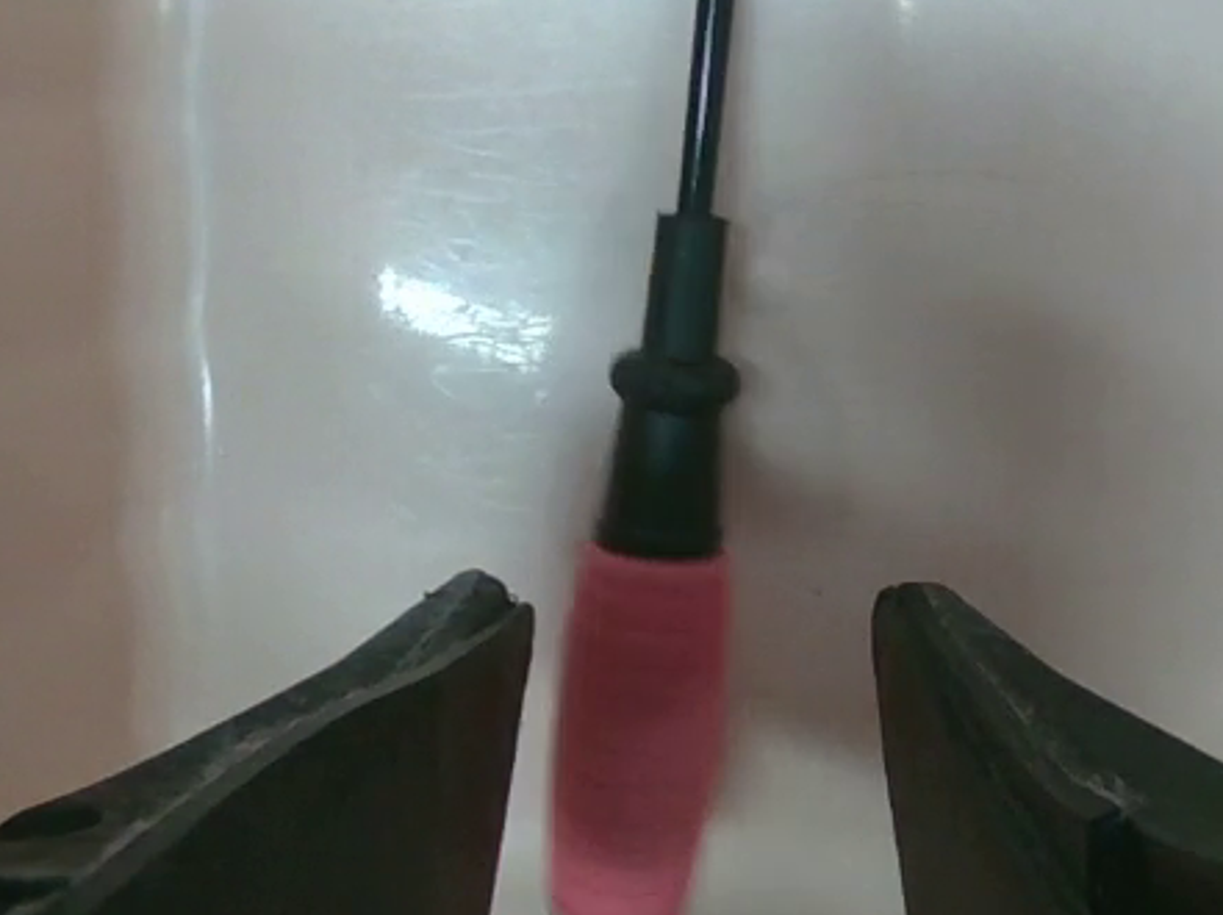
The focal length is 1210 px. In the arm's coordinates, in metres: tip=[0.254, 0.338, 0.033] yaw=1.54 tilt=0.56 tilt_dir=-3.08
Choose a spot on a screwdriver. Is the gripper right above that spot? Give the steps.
Screwdriver: pixel (672, 414)
Going straight down, the gripper lands at: (700, 571)
Offset right in the picture ≈ -0.004 m
Offset up in the picture ≈ 0.020 m
Picture right, in the arm's axes = (cos(yaw), sin(yaw)) = (cos(1.54), sin(1.54)) = (0.031, 1.000)
Picture up, in the arm's axes = (-sin(yaw), cos(yaw)) = (-1.000, 0.031)
Move = offset right · picture right + offset up · picture up = -0.004 · (0.031, 1.000) + 0.020 · (-1.000, 0.031) = (-0.020, -0.003) m
Target = tip + move = (0.254, 0.338) + (-0.020, -0.003) = (0.234, 0.335) m
Length of the move = √((-0.020)² + (-0.003)²) = 0.02022 m
Lined up (within 0.02 m)? 0.02022 ≥ 0.02, so no
